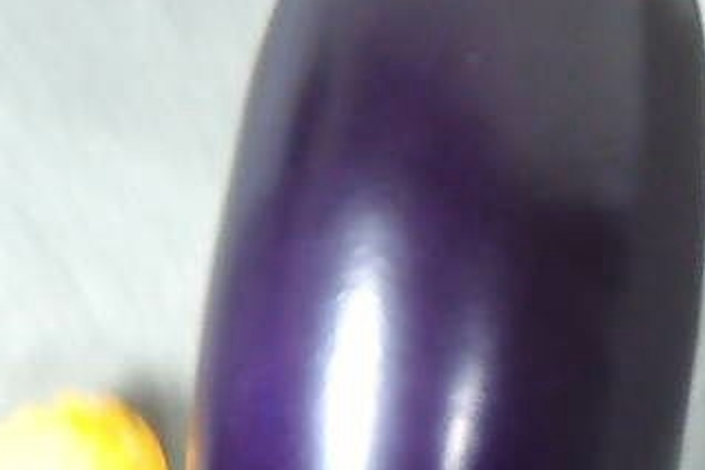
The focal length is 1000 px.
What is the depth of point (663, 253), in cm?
8.5
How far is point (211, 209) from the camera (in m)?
0.272
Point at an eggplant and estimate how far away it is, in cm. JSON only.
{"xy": [446, 382], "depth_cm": 7.7}
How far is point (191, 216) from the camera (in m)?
0.273
